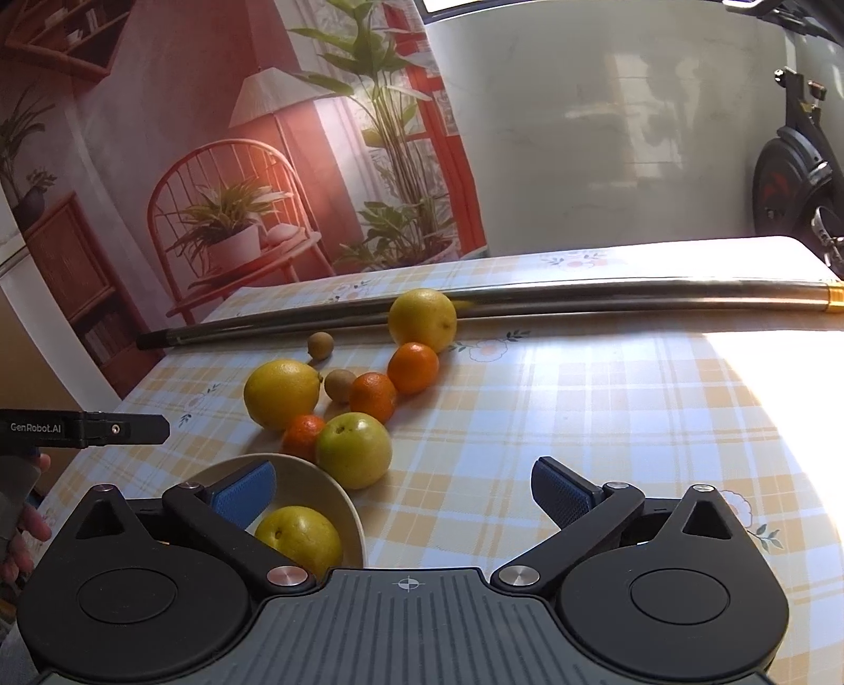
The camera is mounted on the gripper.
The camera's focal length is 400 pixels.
- Teleop here, how wide is the green apple at [353, 446] so I can set the jaws?
(a) 15 centimeters (b) 5 centimeters (c) 10 centimeters (d) 7 centimeters
- b
- Please identify which of the lemon at [283, 389] and the green apple at [353, 446] is nearest the camera.
(a) the lemon (b) the green apple
- b
- dist the green apple at [353, 446] to the lemon at [283, 389]?
(a) 9 centimeters (b) 6 centimeters (c) 2 centimeters (d) 4 centimeters
- a
